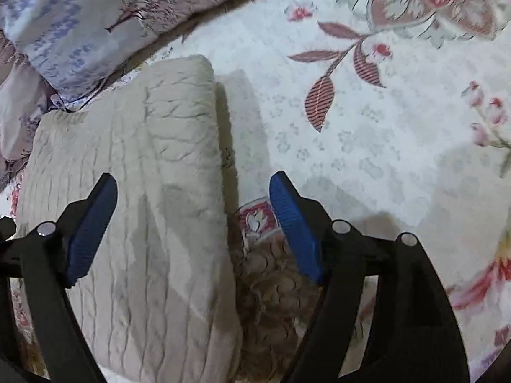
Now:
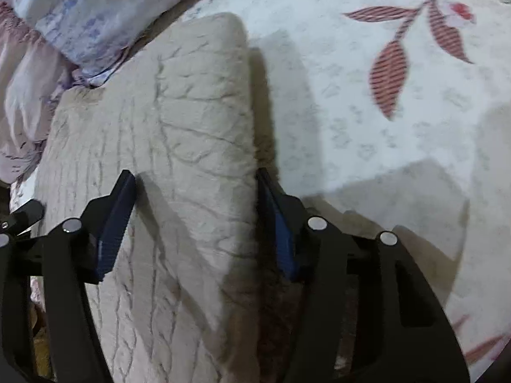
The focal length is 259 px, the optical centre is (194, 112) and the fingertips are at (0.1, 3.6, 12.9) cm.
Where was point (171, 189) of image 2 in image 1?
[159, 184]
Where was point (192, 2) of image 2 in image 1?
[165, 42]
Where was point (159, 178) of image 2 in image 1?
[149, 177]
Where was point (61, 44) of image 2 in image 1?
[45, 69]
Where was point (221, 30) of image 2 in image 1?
[196, 68]
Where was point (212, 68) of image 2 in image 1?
[190, 95]
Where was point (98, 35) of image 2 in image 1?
[81, 65]
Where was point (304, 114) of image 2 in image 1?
[255, 131]
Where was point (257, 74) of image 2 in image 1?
[220, 102]
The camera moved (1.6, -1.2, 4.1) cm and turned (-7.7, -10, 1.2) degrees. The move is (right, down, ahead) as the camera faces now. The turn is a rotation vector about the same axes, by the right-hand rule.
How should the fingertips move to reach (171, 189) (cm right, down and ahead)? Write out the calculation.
Same point in image 1: (159, 184)
Lens distortion: small
With the camera's turn undone = (159, 184) rotated by (7.7, 10, -1.2) degrees = (206, 147)
Parallax in y = 147 − 189 = -42 px
Pixels from centre = 147 − 112 = 35 px
Depth = (focal length × move down − pixels from centre × move ahead) / parallax = (259 × (-1.2) − 35 × 4.1) / (-42) = (-310.8 − 143.5) / (-42) = -454.3 / (-42) = 10.8 cm
Right of the camera = (x − centre x) × depth / focal length = (171 − 194) × 10.8 / 259 = -1.0 cm
Down from the camera = (y − centre y) × depth / focal length = (189 − 112) × 10.8 / 259 = 3.2 cm
Offset = (right, down, depth) − fingertips = (-1.0, 3.2, 10.8) − (0.1, 3.6, 12.9) = (-1.1, -0.4, -2.1) cm
Between the fingers? yes
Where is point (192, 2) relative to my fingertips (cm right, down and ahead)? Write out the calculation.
Same point in image 1: (165, 42)
Lens distortion: too large to triangulate
Estimated depth ≈ 22.6 cm
Right of the camera ≈ -0.2 cm
Down from the camera ≈ -10.2 cm
Offset = (right, down, depth) − fingertips = (-0.2, -10.2, 22.6) − (0.1, 3.6, 12.9) = (-0.3, -13.8, 9.7) cm
Between the fingers? no
